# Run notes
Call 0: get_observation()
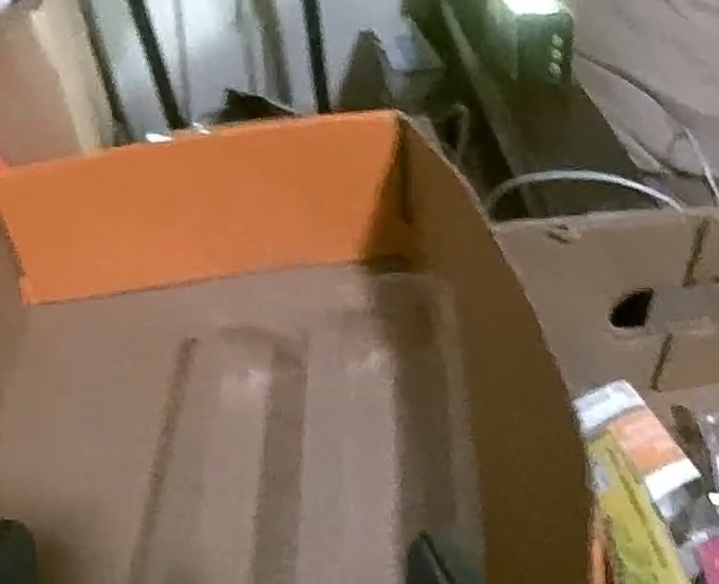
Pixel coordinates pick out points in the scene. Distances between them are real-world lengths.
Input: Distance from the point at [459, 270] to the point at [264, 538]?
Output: The distance is about 147 millimetres.
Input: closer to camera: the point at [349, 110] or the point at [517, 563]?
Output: The nearer one is the point at [517, 563].
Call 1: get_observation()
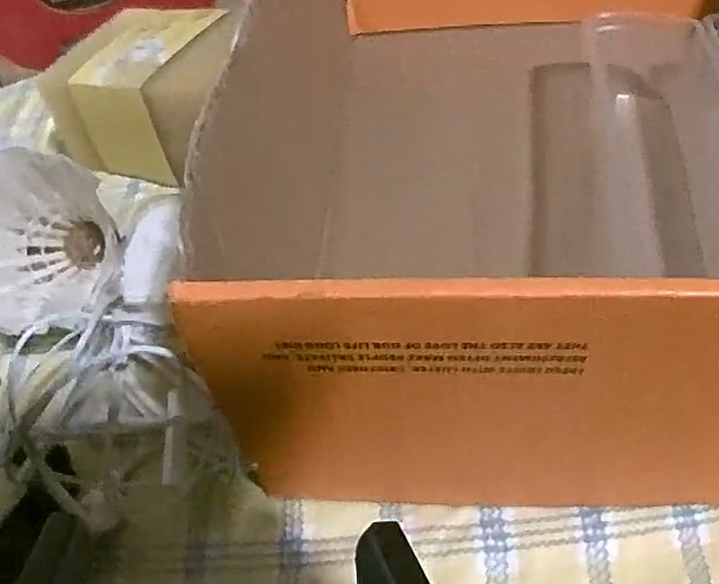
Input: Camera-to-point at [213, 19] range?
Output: Close to 304 millimetres.
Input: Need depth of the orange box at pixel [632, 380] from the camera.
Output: About 136 millimetres.
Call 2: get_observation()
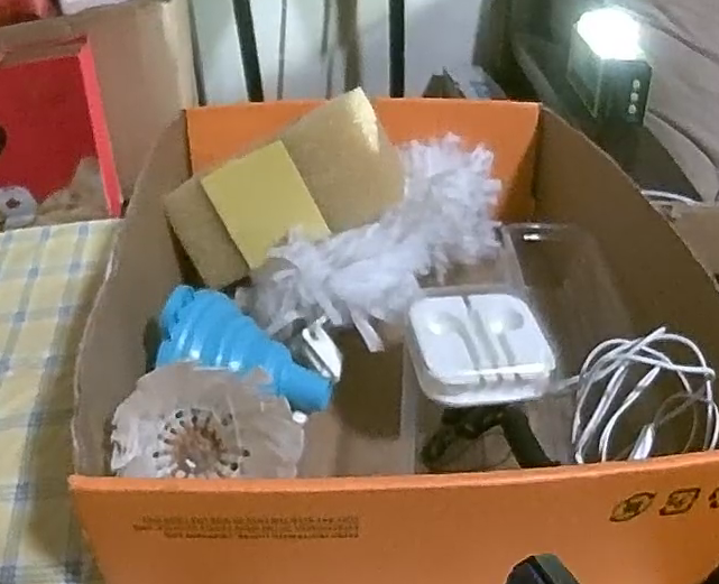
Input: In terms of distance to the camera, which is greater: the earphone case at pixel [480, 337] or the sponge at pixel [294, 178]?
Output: The sponge.
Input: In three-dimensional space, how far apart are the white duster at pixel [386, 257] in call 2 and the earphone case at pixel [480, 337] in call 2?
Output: Roughly 68 millimetres.
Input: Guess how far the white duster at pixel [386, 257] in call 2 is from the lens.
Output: About 334 millimetres from the camera.
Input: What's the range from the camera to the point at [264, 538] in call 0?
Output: It's roughly 276 millimetres from the lens.
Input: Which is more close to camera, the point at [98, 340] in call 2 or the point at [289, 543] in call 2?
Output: The point at [289, 543] in call 2 is nearer the lens.
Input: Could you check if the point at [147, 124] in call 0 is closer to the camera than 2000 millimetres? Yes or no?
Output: Yes.
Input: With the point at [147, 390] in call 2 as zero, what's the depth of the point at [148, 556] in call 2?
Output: I'd say -31 millimetres.
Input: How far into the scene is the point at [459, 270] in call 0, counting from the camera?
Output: I'd estimate 317 millimetres.
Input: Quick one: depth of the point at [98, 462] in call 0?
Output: It's roughly 305 millimetres from the lens.
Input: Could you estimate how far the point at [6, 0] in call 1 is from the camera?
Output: Somewhere near 642 millimetres.
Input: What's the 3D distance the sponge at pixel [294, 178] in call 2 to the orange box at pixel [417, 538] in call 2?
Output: Approximately 205 millimetres.
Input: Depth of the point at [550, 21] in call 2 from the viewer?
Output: It's roughly 1049 millimetres from the lens.
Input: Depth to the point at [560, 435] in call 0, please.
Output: 215 millimetres.
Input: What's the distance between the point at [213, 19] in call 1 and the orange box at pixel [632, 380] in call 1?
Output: Best guess: 254 millimetres.
